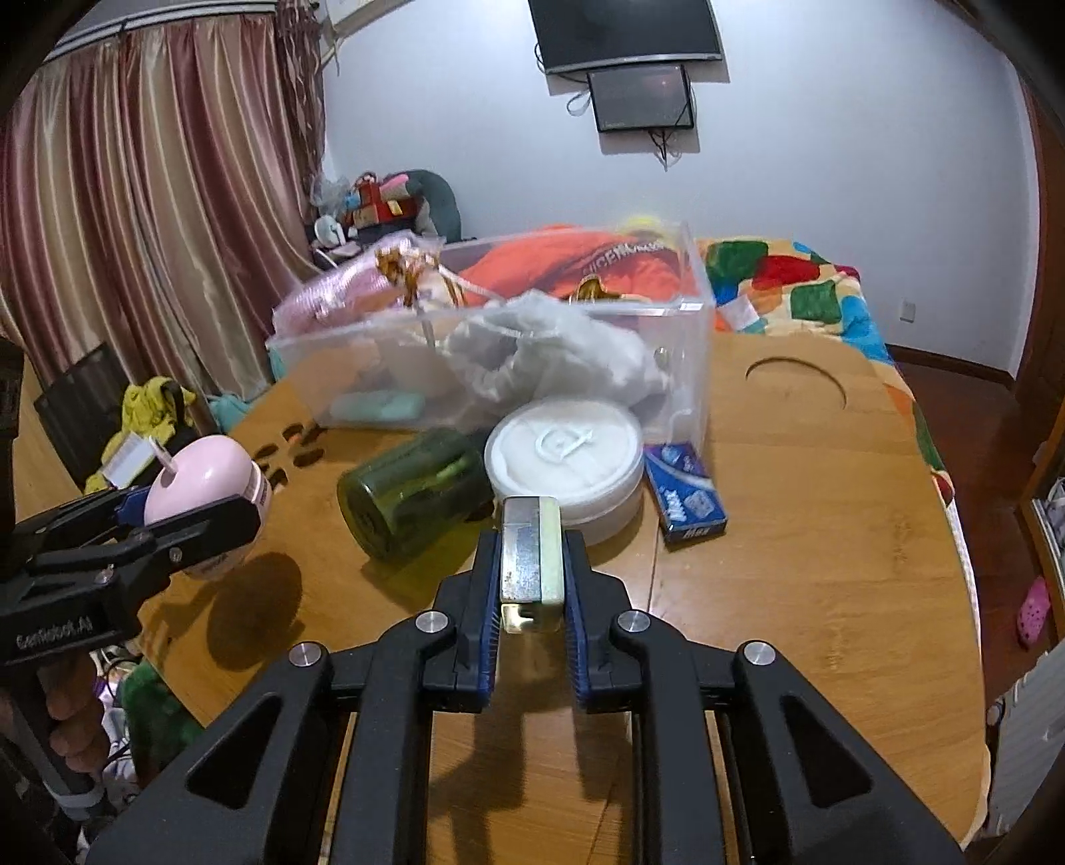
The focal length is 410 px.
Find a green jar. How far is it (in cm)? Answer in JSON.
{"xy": [401, 500], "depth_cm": 14.3}
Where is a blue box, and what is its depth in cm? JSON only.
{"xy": [685, 497], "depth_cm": 15.9}
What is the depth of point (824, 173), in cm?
105.3
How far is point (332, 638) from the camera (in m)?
0.142
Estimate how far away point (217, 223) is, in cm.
127.7
